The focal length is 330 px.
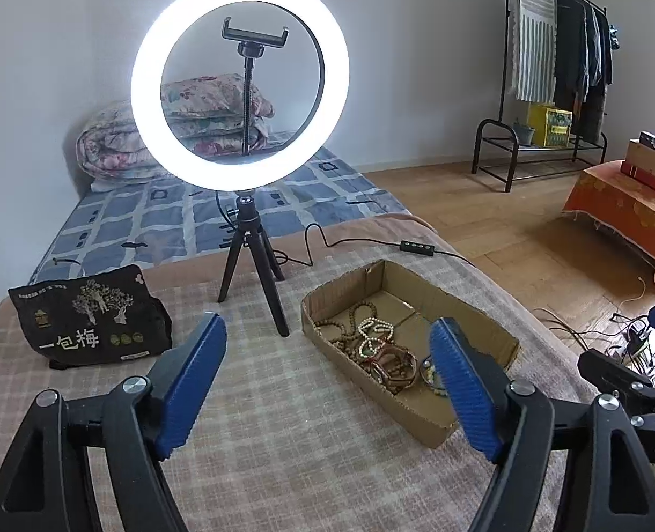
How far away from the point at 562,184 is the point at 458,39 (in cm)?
123.6

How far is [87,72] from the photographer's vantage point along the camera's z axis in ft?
3.218

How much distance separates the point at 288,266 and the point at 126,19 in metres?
1.453

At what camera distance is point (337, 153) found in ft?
5.929

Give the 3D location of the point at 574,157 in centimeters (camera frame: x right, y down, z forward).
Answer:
(231.5, -93.9, 231.8)

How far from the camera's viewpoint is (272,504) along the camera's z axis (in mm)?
271

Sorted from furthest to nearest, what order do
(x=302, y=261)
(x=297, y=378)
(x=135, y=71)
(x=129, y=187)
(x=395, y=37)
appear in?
1. (x=395, y=37)
2. (x=129, y=187)
3. (x=302, y=261)
4. (x=297, y=378)
5. (x=135, y=71)

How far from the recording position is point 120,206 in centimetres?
88.4

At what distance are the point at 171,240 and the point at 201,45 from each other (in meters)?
1.107

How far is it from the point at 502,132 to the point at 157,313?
2.264 m

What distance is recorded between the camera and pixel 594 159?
2.204m

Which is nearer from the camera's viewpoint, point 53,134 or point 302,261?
point 302,261

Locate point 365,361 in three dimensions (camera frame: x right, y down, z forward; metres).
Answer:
(0.049, 0.124, 0.415)

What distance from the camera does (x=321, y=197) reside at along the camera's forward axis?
90.7 centimetres

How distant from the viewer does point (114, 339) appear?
1.271ft

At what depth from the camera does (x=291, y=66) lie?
143.9cm
